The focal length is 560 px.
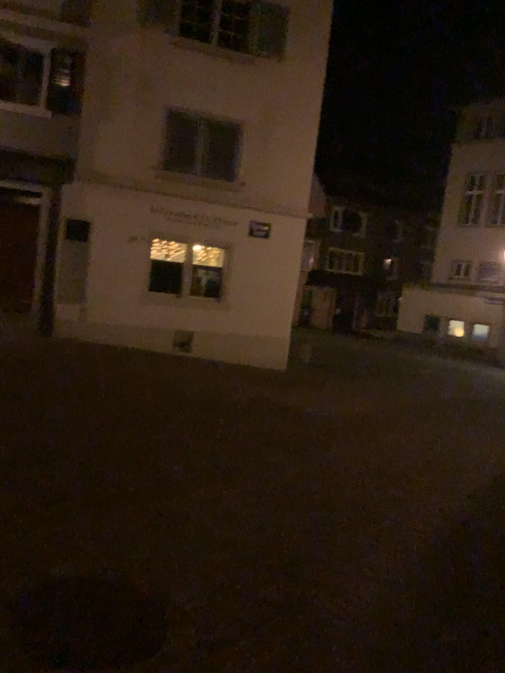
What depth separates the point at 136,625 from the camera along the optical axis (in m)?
2.66

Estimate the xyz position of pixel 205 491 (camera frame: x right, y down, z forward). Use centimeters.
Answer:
(-37, 130, 450)

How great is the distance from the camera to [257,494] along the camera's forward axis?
4.68 m

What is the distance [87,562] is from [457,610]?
2222 mm

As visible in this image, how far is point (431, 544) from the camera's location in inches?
172

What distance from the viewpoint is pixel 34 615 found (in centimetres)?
259

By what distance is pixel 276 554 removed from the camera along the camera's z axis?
369cm

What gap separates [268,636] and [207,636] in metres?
0.31

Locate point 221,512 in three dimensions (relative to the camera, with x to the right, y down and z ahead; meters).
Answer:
(-0.23, 1.36, 4.17)

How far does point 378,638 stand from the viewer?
2986 mm

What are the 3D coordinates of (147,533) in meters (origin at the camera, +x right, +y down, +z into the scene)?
(-0.67, 1.31, 3.60)

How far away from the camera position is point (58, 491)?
3953 mm

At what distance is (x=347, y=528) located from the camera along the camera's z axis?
4.36 meters

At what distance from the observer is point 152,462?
16.0ft
